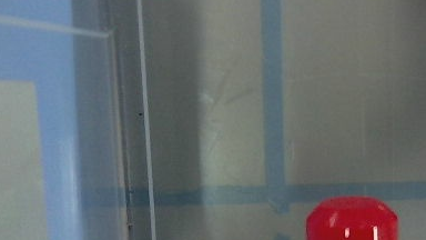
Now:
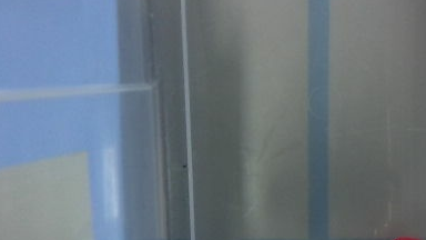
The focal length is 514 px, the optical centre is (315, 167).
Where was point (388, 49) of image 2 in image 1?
out of view
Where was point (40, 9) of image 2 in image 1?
out of view
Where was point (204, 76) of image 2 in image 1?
[159, 24]
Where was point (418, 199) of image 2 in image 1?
[371, 144]
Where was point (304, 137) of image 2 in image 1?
[259, 84]
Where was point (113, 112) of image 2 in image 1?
[67, 55]
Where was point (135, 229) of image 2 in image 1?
[92, 172]
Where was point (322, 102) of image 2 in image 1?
[275, 50]
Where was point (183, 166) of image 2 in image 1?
[140, 113]
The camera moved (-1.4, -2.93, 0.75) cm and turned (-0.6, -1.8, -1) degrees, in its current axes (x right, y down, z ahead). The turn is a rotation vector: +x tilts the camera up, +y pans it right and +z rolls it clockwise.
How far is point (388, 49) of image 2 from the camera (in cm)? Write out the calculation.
In image 1: out of view, so can't triangulate
Depth by eye ≈ 24.1 cm
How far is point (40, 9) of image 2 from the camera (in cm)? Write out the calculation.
In image 1: out of view, so can't triangulate
Depth by eye ≈ 20.9 cm
